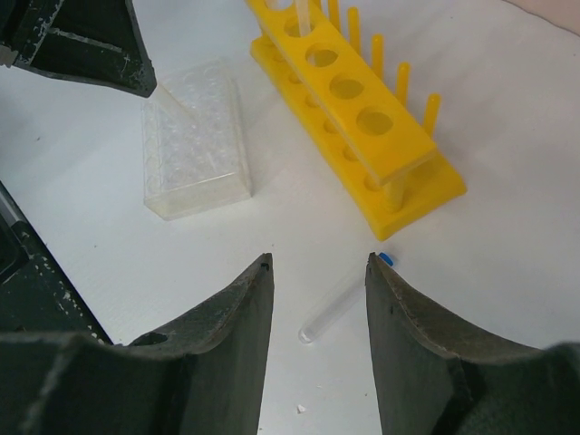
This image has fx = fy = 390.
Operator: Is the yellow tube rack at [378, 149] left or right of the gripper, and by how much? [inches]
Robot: right: 1.3 inches
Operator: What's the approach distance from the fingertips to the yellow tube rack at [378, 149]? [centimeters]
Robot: roughly 8.8 centimeters
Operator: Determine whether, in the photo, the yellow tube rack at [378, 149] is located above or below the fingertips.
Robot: above
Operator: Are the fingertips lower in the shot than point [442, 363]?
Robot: no
